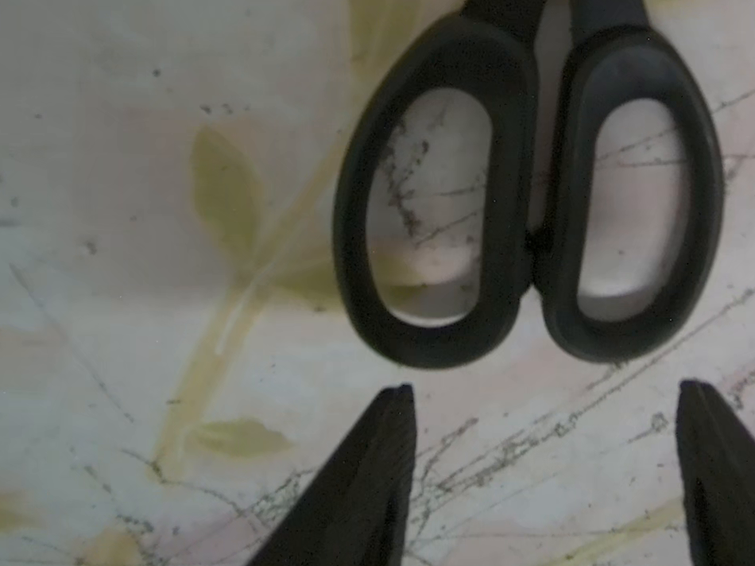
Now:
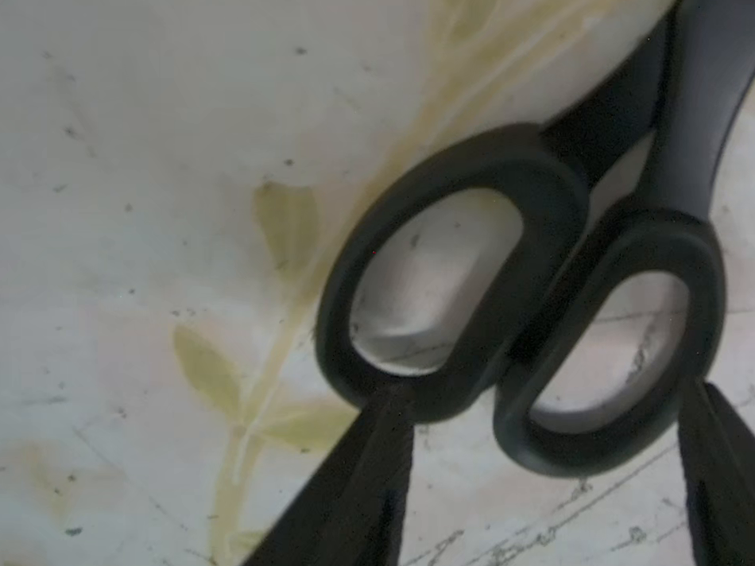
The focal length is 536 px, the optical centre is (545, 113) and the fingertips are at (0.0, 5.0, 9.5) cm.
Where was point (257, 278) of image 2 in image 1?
[324, 71]
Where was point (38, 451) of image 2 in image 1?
out of view
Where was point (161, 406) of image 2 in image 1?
[150, 239]
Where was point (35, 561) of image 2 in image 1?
out of view
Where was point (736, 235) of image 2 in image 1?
out of view
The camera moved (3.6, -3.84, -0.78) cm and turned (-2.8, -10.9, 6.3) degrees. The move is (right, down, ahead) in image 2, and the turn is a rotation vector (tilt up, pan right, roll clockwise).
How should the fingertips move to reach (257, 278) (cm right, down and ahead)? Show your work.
Same point in image 1: (324, 71)
Lens distortion: small
Corrected for the turn = (324, 71) rotated by (2.8, 10.9, -6.3) degrees = (431, 66)
Parallax in y = 66 - 278 = -212 px
Pixels from centre = 66 - 113 = -47 px
Depth = (focal length * move down - pixels from centre * move ahead) / parallax = (536 * (-3.84) - (-47) * (-0.78)) / (-212) = (-2058.24 - 36.66) / (-212) = -2094.9 / (-212) = 9.9 cm
Right of the camera: about -5.3 cm
Down from the camera: about 2.9 cm
From the fingertips = (right, down, depth) - fingertips = (-5.3, 2.9, 9.9) - (0.0, 5.0, 9.5) = (-5.3, -2.1, 0.4) cm
Between the fingers? no
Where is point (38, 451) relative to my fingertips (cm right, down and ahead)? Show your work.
Same point in image 1: out of view, so can't triangulate
Depth by eye: about 13.1 cm
Right of the camera: about -12.4 cm
Down from the camera: about 7.8 cm
From the fingertips = (right, down, depth) - fingertips = (-12.4, 7.8, 13.1) - (0.0, 5.0, 9.5) = (-12.4, 2.8, 3.6) cm
Between the fingers? no
